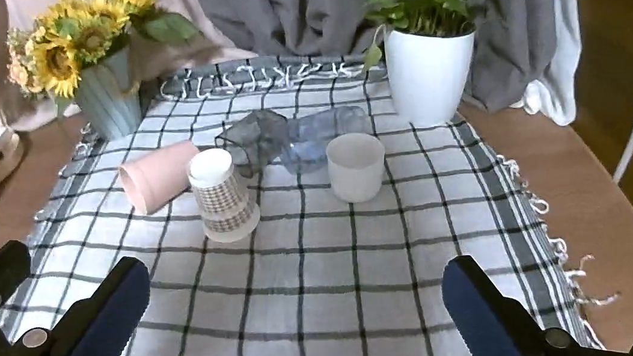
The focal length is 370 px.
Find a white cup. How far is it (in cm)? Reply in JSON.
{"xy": [354, 167], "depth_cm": 40.4}
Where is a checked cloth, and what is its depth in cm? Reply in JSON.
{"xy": [308, 313], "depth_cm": 33.3}
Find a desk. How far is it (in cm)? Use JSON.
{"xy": [573, 172], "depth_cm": 42.9}
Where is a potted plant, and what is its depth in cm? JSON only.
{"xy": [428, 79], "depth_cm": 49.3}
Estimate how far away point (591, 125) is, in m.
0.452
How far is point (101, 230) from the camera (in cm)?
44.6
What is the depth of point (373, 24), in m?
0.660
